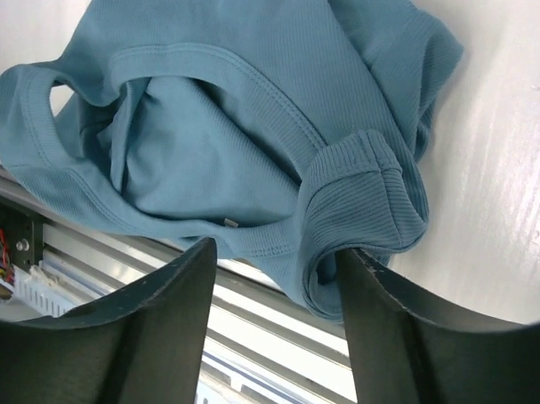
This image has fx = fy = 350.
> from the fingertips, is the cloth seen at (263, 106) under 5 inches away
yes
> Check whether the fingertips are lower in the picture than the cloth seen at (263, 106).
yes
